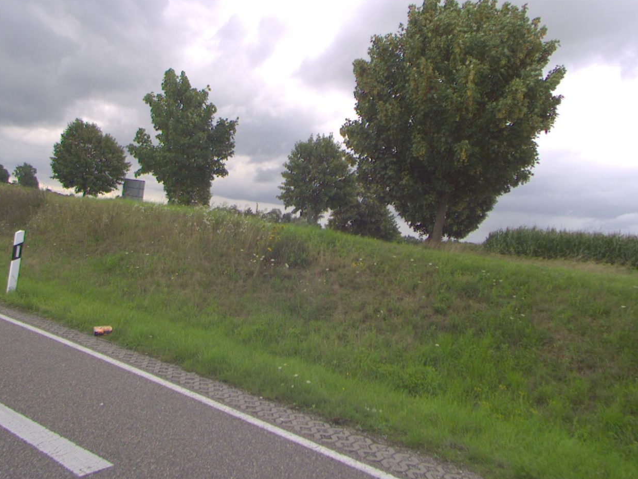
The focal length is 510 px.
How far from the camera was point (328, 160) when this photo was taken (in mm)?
43877

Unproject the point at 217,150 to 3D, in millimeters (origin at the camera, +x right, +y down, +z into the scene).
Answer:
(-4317, -3635, 21334)

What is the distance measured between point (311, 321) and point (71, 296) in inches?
170

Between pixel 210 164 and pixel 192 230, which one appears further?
pixel 210 164

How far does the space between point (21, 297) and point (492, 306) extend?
7.04 metres

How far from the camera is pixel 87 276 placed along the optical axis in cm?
1038

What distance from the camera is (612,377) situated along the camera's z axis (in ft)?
19.1

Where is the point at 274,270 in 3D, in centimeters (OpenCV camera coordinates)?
(-84, 57, 948)

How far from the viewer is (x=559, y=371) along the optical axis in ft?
19.7

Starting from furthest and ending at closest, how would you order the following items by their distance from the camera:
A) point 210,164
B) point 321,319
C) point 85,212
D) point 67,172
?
1. point 67,172
2. point 210,164
3. point 85,212
4. point 321,319

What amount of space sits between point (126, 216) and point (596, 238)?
20.9m

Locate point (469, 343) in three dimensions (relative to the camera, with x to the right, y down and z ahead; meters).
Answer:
(1.91, 1.27, 6.61)

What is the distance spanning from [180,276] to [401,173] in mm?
10732

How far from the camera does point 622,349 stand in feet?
20.1

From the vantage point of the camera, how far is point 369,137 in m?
18.4

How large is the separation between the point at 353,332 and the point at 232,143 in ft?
56.0

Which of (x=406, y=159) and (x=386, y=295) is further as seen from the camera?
(x=406, y=159)

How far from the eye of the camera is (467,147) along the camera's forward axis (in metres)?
15.5

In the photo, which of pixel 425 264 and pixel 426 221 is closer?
pixel 425 264

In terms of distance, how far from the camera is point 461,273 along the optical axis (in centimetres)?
821

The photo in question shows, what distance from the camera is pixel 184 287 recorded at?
9.65 metres

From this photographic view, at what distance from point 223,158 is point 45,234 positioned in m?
9.96

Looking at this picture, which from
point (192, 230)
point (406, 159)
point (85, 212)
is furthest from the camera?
point (406, 159)
